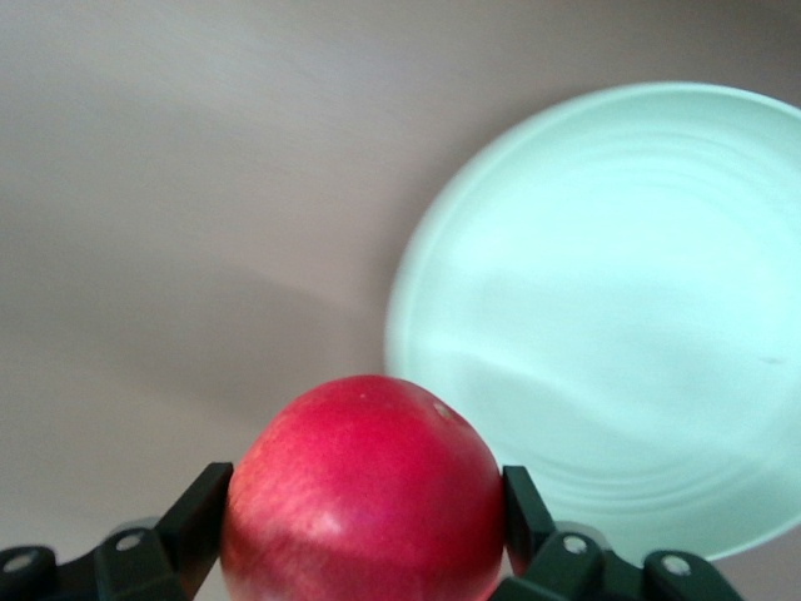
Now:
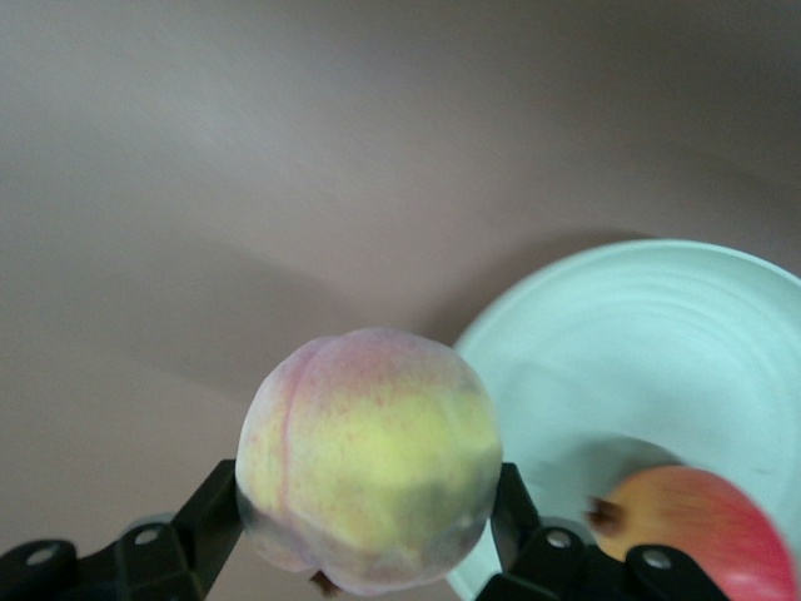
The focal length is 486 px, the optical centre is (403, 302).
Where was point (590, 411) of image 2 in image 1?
[572, 295]
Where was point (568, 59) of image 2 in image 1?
out of view
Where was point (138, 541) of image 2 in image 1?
on the gripper
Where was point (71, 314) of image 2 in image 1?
[12, 196]
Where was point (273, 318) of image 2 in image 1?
[225, 195]
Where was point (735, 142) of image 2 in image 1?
out of view
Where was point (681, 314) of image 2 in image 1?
[678, 182]
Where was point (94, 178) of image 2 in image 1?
[20, 36]
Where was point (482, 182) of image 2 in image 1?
[451, 31]
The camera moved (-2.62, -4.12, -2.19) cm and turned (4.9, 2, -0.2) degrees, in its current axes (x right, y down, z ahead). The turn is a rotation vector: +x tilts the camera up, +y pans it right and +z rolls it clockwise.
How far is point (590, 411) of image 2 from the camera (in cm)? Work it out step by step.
Same point in image 1: (572, 295)
Lens distortion: small
Corrected for the turn = (572, 295) rotated by (-4.9, -2, 0.2) degrees = (554, 337)
Shift in y = 337 - 411 = -74 px
Pixels from centre = 337 - 302 = 35 px
Depth = (focal length * move down - pixels from centre * move ahead) / shift = (486 * (-4.12) - 35 * (-2.19)) / (-74) = (-2002.32 - (-76.65)) / (-74) = -1925.67 / (-74) = 26.0 cm
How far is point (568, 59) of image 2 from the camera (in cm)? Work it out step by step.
Same point in image 1: out of view, so can't triangulate
Depth by eye ≈ 24.1 cm
